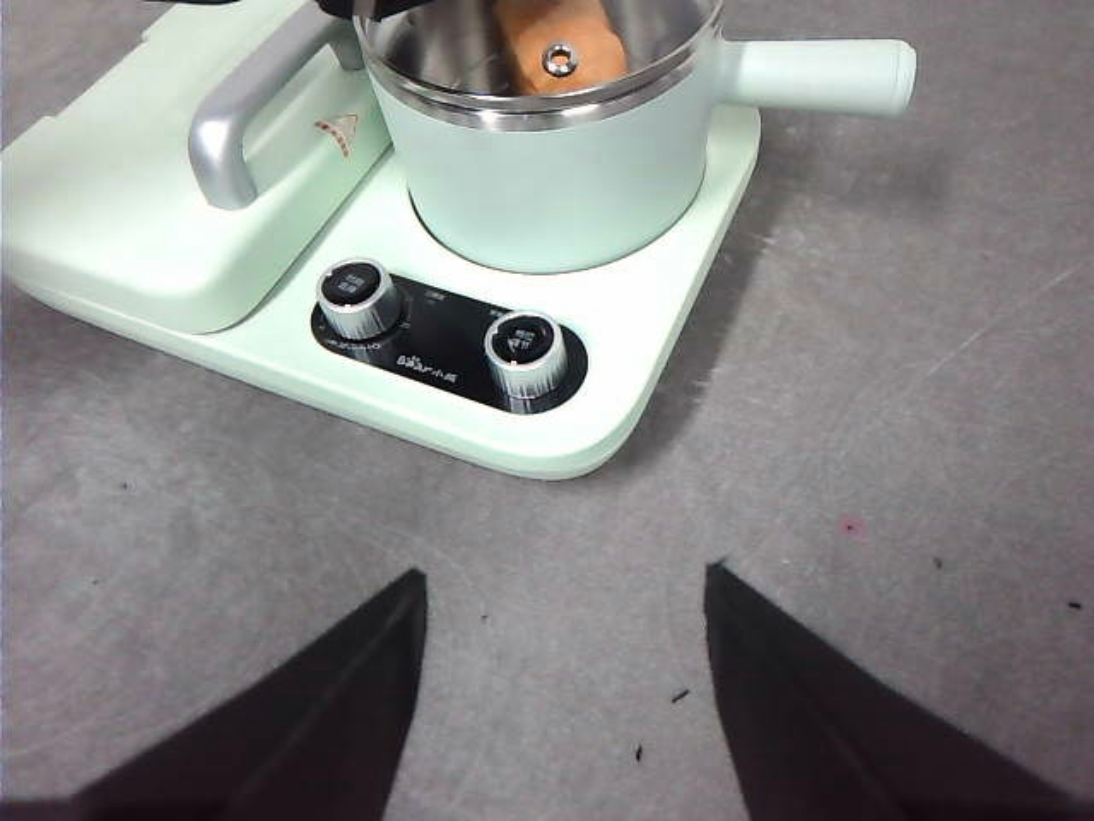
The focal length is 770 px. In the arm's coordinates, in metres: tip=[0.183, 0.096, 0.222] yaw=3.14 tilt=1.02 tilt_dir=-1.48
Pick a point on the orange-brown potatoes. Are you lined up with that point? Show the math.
Orange-brown potatoes: at (544, 38)
Where the gripper would land, going straight down: (642, 818)
Error right in the image ≈ -0.016 m
Error up in the image ≈ 0.270 m
Image right, in the arm's axes = (cos(yaw), sin(yaw)) = (cos(3.14), sin(3.14)) = (-1.000, 0.002)
Image up, in the arm's axes = (-sin(yaw), cos(yaw)) = (-0.002, -1.000)
Move = error right × image right + error up × image up = -0.016 × (-1.000, 0.002) + 0.270 × (-0.002, -1.000) = (0.015, -0.270) m
Goal = tip + move = (0.183, 0.096) + (0.015, -0.270) = (0.198, -0.174) m
Length of the move = √(0.015² + (-0.270)²) = 0.270 m
Lined up (within 0.02 m)? 0.270 ≥ 0.02, so no
